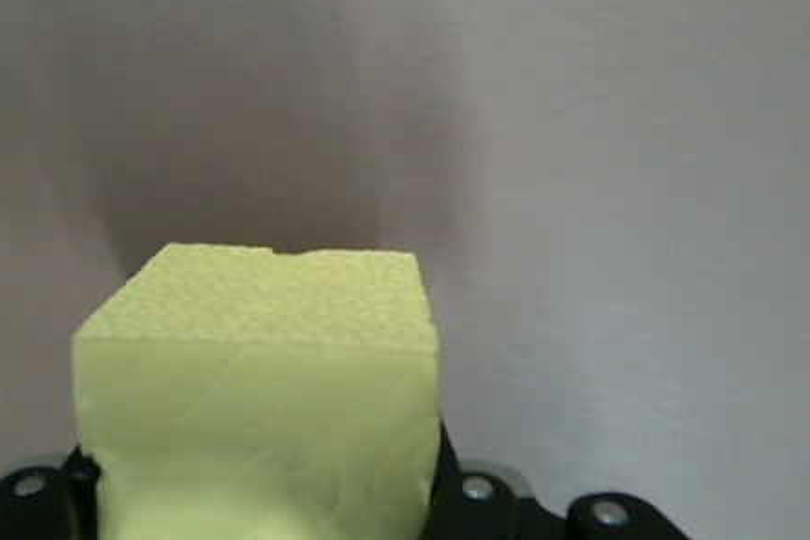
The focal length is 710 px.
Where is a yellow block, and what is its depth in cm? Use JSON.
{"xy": [256, 387], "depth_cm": 11.2}
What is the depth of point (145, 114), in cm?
19.3
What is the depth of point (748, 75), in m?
0.172
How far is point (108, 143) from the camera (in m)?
0.195
